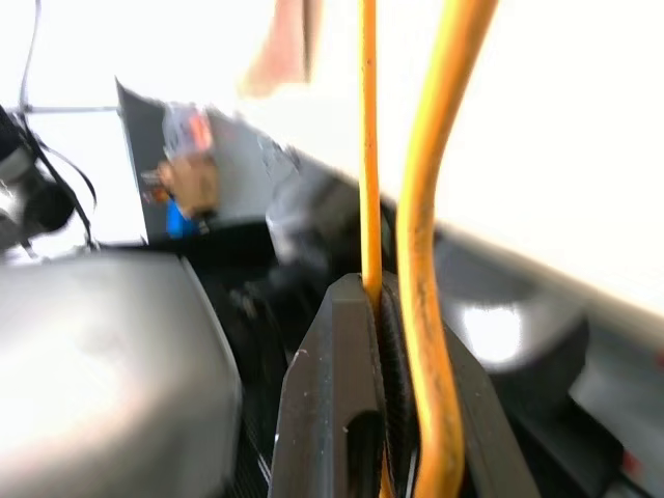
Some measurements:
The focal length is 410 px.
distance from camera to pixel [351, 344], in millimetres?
66
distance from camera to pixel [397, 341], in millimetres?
69
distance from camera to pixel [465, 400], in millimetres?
61
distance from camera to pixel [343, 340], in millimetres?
67
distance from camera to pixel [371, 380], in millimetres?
60
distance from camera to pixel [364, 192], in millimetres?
86
